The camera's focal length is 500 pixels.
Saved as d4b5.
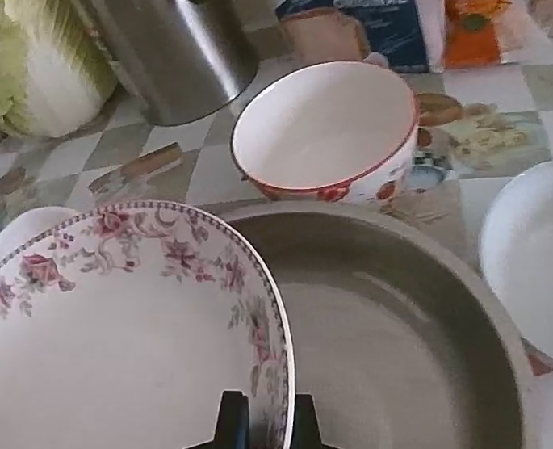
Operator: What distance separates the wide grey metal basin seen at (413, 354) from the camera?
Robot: 0.213 m.
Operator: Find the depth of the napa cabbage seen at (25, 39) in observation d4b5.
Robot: 0.389 m.
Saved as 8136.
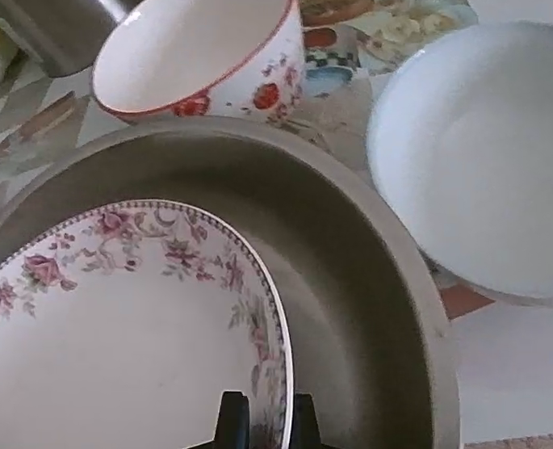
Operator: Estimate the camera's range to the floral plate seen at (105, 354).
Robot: 0.173 m.
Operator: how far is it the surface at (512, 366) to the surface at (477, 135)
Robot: 0.089 m.
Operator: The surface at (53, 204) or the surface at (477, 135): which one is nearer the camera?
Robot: The surface at (477, 135).
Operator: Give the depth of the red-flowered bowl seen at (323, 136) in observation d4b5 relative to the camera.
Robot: 0.345 m.
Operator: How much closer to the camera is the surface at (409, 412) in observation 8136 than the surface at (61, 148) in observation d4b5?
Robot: 0.377 m.
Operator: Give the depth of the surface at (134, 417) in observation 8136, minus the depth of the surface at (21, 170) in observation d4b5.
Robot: -0.349 m.
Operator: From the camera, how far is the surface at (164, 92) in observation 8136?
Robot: 0.275 m.
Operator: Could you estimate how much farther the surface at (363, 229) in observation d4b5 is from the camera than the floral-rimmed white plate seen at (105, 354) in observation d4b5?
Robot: 0.053 m.
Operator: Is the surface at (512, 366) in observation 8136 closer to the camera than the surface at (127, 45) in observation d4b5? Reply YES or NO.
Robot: YES.
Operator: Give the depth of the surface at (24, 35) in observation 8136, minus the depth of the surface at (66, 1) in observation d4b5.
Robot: -0.053 m.
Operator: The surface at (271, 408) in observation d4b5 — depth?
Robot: 0.113 m.
